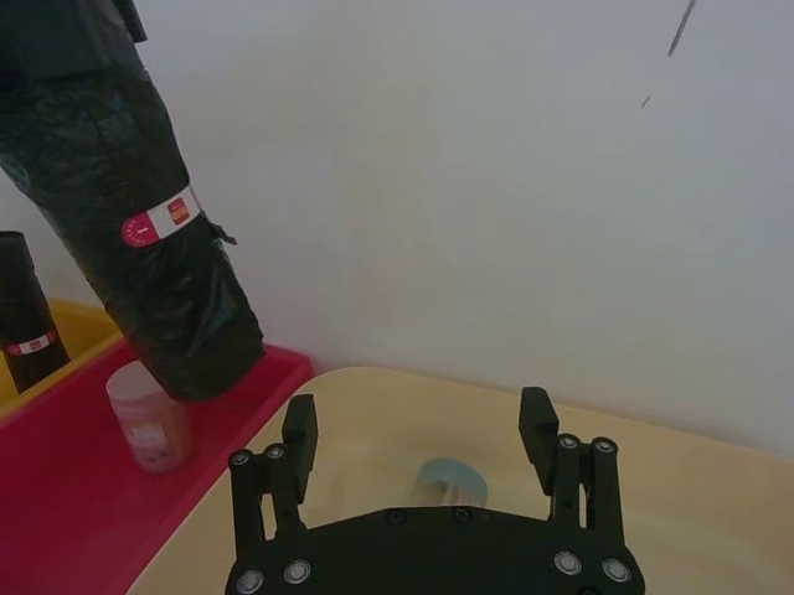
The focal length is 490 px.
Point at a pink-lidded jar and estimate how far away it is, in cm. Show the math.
Location: (153, 420)
Edge pixels: (129, 363), (175, 468)
Apparent size = √((175 - 129)² + (468 - 363)²) = 115 px
Actual size ≈ 9.0 cm
Distance from the camera = focal length × actual size / apparent size = 490 × 9.0 / 115 = 38.3 cm
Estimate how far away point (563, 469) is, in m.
0.139
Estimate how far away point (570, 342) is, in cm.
34.0
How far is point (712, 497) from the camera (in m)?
0.328
